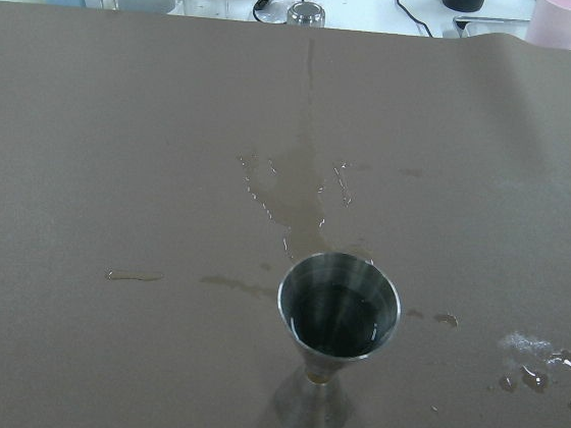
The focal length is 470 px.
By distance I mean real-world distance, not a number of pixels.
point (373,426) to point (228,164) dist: 23 cm
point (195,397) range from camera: 27 cm
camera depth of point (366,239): 35 cm
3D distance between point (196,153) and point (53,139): 13 cm
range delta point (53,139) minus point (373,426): 15 cm
